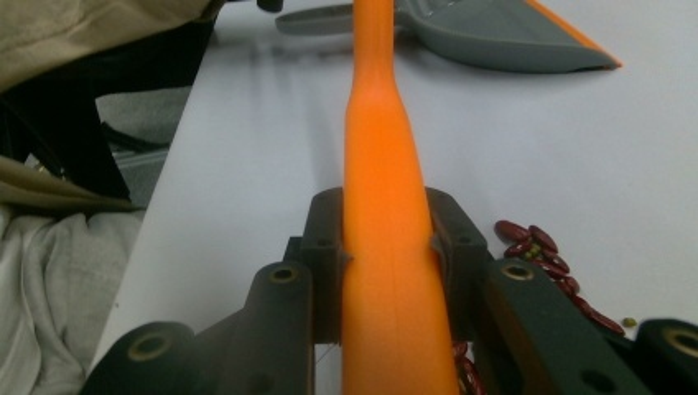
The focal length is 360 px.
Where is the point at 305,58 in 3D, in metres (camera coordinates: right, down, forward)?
(-0.038, -0.124, 0.319)

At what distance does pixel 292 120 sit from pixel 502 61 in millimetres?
164

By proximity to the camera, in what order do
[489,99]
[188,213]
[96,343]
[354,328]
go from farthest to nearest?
[96,343] → [489,99] → [188,213] → [354,328]

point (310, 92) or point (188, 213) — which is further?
point (310, 92)

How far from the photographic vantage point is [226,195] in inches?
8.39

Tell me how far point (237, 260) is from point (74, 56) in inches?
9.78

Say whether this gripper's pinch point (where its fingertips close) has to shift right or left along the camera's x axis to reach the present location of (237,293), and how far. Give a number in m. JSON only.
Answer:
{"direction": "left", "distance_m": 0.061}

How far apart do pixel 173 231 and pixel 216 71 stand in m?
0.179

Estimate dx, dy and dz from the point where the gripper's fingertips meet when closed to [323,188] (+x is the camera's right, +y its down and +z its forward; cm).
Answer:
(-2.3, -1.1, 9.6)

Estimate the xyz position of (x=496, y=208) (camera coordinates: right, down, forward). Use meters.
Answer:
(0.077, 0.006, 0.187)

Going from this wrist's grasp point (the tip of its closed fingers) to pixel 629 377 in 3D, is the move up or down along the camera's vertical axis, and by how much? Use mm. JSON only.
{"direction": "down", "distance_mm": 16}

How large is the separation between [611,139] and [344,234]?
0.683ft

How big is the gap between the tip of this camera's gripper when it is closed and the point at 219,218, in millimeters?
120

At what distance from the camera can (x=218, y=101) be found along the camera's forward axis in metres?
0.285

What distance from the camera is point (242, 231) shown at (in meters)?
0.193

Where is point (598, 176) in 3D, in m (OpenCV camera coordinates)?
(0.137, -0.011, 0.194)

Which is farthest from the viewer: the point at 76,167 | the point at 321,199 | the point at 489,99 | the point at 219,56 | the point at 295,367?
the point at 76,167

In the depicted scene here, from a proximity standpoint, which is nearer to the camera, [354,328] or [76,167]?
[354,328]

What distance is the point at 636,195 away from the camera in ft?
0.603

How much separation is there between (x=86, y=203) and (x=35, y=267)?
0.272 feet

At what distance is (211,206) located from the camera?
20.8 centimetres

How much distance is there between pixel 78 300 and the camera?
285mm

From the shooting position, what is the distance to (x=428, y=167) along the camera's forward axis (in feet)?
0.699

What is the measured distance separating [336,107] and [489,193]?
12.7cm

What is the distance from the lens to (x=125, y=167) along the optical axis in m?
1.084

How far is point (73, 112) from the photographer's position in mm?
392

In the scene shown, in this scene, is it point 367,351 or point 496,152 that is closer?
point 367,351
